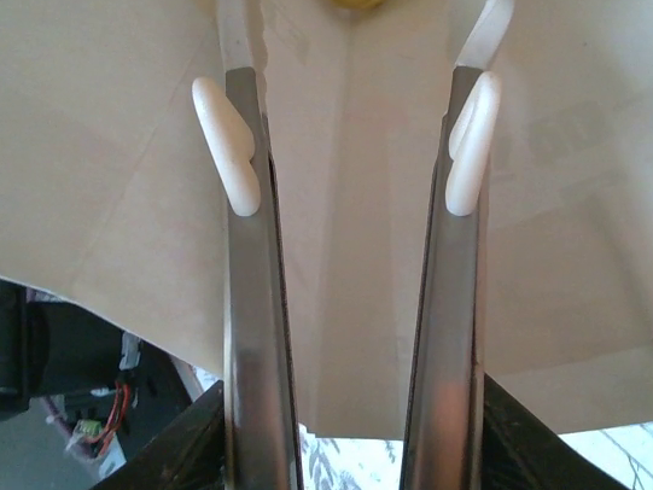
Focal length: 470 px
Camera-wise, the spot at pixel (604, 114) or the spot at pixel (465, 301), which is closer? the spot at pixel (465, 301)
Estimate the real-world distance between the spot at pixel (604, 114) and the spot at pixel (465, 301). Answer in centimeters. A rough figure will do. roughly 14 centimetres
Say whether the spot at pixel (605, 112) sits closer to the lens than the spot at pixel (496, 403) does. no
